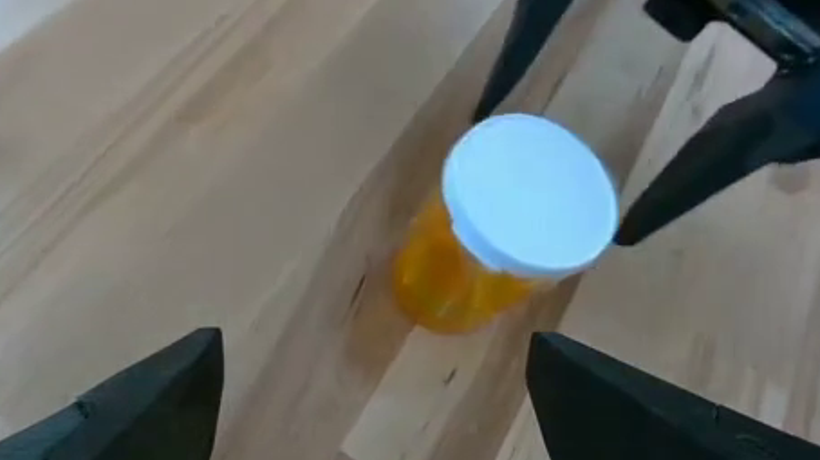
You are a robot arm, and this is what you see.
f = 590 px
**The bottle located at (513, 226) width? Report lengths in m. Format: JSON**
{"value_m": 0.043}

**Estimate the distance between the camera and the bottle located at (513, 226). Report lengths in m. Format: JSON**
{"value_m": 0.139}

